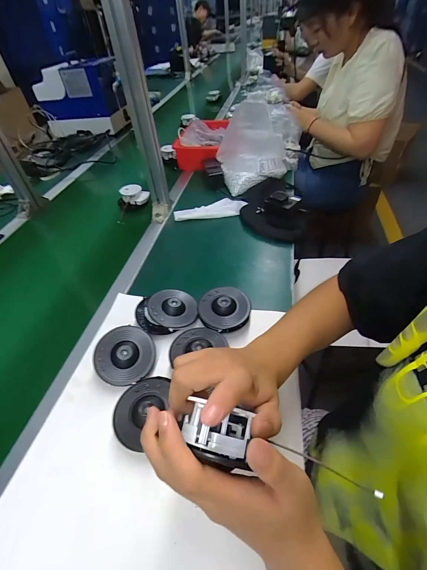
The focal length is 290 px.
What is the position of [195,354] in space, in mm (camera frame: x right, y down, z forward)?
(-18, 69, 287)

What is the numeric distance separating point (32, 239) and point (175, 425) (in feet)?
3.038

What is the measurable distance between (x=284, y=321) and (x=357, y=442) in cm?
18.5

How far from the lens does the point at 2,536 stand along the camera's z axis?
1.119ft

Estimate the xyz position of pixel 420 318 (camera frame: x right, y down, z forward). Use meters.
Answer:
(0.203, 0.033, 0.282)

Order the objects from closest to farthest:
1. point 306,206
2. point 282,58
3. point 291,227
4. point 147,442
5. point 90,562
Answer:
1. point 147,442
2. point 90,562
3. point 291,227
4. point 306,206
5. point 282,58

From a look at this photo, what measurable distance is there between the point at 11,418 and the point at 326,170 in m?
1.480

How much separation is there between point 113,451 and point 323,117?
132.1 centimetres

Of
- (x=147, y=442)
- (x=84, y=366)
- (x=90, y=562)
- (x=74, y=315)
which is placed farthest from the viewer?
(x=74, y=315)

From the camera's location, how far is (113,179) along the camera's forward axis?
1.442 meters

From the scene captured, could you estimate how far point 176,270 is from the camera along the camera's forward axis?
63.1 centimetres

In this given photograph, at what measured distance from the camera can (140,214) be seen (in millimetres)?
883

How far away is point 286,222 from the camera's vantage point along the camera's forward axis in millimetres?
716

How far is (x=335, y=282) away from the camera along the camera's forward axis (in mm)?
441

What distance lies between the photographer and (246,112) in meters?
0.846

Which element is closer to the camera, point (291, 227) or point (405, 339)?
point (405, 339)

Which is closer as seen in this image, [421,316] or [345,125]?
[421,316]

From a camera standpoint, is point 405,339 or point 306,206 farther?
point 306,206

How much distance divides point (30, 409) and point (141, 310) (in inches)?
25.61

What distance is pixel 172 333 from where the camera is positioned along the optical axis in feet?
1.674

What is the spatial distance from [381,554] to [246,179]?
83.9 centimetres

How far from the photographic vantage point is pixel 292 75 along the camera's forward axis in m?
2.004

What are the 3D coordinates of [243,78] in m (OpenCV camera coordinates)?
(0.226, -1.561, 2.170)
